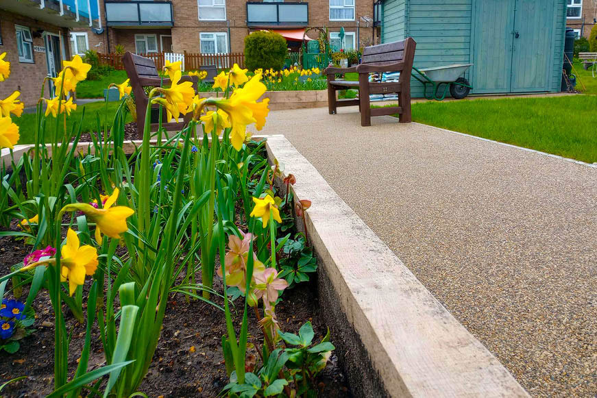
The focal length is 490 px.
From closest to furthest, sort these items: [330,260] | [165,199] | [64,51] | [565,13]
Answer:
1. [330,260]
2. [165,199]
3. [565,13]
4. [64,51]

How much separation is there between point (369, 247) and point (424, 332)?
46 cm

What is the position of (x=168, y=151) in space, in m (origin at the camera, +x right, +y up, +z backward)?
(-0.62, 0.22, -2.30)

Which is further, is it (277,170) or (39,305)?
(277,170)

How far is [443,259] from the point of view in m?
1.83

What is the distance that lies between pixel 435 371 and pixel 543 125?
5197mm

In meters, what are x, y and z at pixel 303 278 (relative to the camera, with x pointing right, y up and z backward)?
(0.02, -0.25, -1.53)

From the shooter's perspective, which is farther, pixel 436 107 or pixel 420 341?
pixel 436 107

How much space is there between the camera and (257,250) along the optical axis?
1.80m

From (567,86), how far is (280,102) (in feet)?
23.9

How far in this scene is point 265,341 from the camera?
3.82 feet

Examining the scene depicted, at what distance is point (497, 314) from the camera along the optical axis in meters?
1.41

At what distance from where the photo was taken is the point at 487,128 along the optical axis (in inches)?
207

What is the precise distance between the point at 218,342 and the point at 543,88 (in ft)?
40.5

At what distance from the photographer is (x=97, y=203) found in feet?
5.18

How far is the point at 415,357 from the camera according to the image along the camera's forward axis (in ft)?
2.73

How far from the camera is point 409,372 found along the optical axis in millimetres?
792

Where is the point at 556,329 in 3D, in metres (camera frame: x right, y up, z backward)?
(0.69, -0.35, -1.30)

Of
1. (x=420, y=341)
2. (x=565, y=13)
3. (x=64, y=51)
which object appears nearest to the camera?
(x=420, y=341)

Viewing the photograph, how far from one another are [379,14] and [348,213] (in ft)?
92.9

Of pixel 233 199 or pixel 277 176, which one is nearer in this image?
pixel 233 199

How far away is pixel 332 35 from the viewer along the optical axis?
26812mm

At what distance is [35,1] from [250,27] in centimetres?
1600
